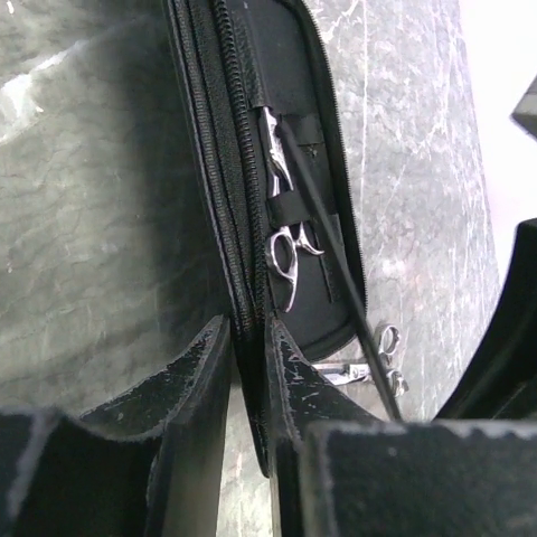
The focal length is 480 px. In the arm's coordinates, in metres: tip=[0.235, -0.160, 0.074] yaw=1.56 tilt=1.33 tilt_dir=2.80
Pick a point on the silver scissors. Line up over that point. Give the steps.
Silver scissors: at (298, 243)
Going straight down, the gripper lands at: (119, 342)
Offset right in the image ≈ 0.099 m
Offset up in the image ≈ 0.066 m
Image right, in the arm's axes = (cos(yaw), sin(yaw)) = (cos(1.56), sin(1.56)) = (0.011, 1.000)
Image up, in the arm's axes = (-sin(yaw), cos(yaw)) = (-1.000, 0.011)
Move = offset right · image right + offset up · image up = 0.099 · (0.011, 1.000) + 0.066 · (-1.000, 0.011) = (-0.065, 0.100) m
New position = tip + move = (0.235, -0.160) + (-0.065, 0.100) = (0.170, -0.060) m
Distance to move = √((-0.065)² + 0.100²) = 0.119 m
Lined up to begin with (within 0.02 m)? 0.119 ≥ 0.02, so no
